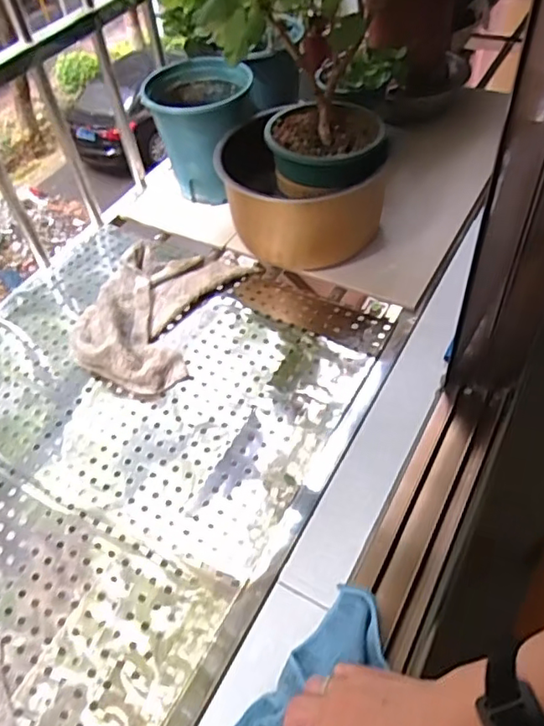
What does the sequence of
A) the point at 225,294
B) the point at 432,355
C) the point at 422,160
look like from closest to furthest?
the point at 432,355
the point at 225,294
the point at 422,160

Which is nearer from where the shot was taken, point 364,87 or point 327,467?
point 327,467

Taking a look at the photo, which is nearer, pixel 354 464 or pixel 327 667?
pixel 327 667

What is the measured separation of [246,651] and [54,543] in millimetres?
225

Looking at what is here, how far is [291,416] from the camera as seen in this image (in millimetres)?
662

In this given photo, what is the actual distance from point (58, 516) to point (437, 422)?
422mm

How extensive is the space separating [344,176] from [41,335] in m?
0.442

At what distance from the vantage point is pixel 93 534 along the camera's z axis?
1.949 ft

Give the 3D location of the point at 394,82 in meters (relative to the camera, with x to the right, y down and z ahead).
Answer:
(0.196, -0.450, 0.906)

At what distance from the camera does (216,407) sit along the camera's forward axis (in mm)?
681

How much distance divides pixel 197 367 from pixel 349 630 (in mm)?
349

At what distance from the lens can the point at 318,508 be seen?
1.949ft

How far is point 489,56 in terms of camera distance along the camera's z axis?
1.213m

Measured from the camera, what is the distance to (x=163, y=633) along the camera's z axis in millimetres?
530

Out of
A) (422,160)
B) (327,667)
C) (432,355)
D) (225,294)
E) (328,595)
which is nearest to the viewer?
(327,667)

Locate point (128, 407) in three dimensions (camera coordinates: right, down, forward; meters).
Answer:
(-0.171, 0.053, 0.692)

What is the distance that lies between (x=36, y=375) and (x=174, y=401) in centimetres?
18.9

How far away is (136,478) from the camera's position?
63.5 cm

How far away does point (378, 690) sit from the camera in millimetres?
418

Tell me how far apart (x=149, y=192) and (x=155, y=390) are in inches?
17.15

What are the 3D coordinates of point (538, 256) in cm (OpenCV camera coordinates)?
(38.8, -15.6, 82.9)

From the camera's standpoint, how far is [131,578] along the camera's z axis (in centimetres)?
56.2

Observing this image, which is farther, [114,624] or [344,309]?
[344,309]
